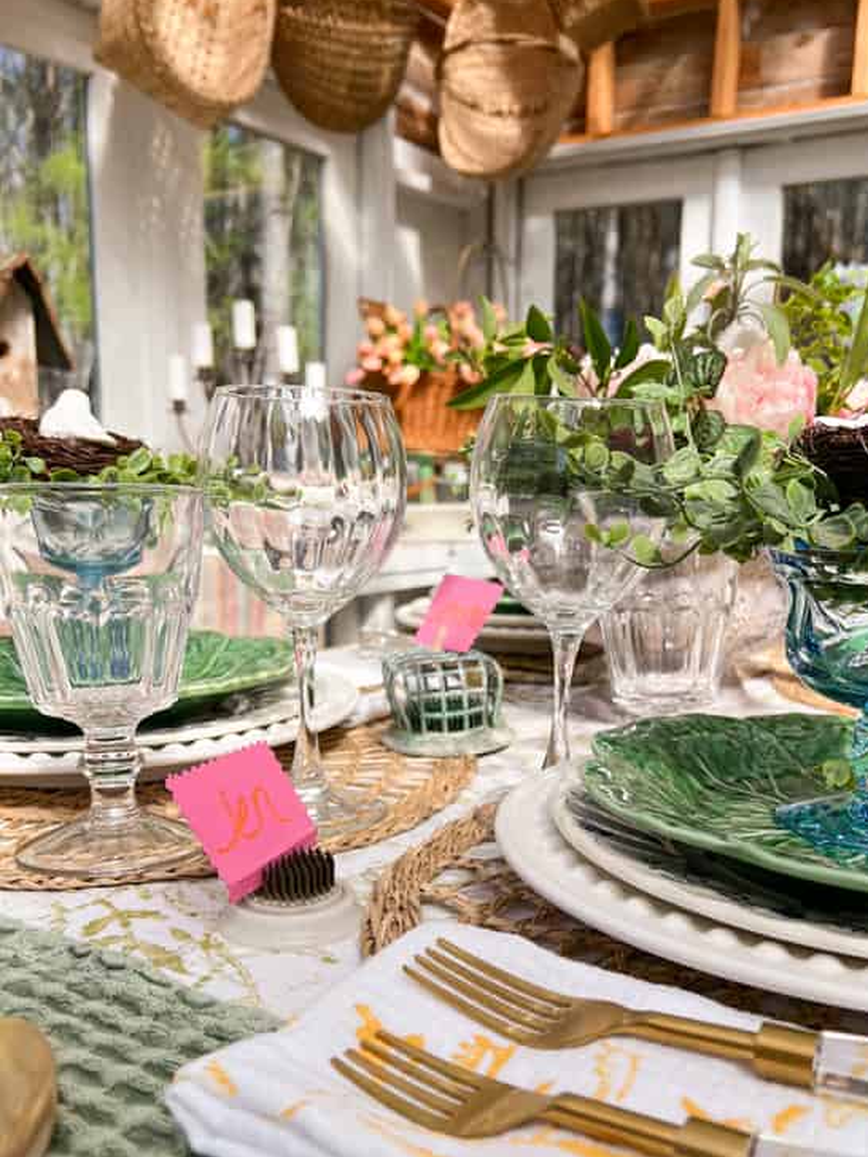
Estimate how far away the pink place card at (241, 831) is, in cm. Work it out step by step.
Edges: (185, 770), (256, 890)
Real span ≈ 6.8 cm
Span in the image = √((256 - 185)² + (890 - 770)²) = 139 px
Focal length ≈ 1080 px
Depth = focal length · real span / span in the image = 1080 · 6.8 / 139 = 52.8 cm
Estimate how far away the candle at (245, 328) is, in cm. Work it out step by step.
Edges: (242, 298), (244, 351)
Real span ≈ 12.4 cm
Span in the image = √((244 - 242)² + (351 - 298)²) = 53 px
Depth = focal length · real span / span in the image = 1080 · 12.4 / 53 = 252.7 cm
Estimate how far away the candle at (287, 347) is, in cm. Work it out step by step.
Edges: (285, 324), (290, 376)
Real span ≈ 12.9 cm
Span in the image = √((290 - 285)² + (376 - 324)²) = 52 px
Depth = focal length · real span / span in the image = 1080 · 12.9 / 52 = 267.9 cm
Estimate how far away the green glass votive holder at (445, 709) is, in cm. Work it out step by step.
Edges: (386, 697), (503, 697)
Real span ≈ 9.1 cm
Span in the image = 503 - 386 = 117 px
Depth = focal length · real span / span in the image = 1080 · 9.1 / 117 = 84.0 cm
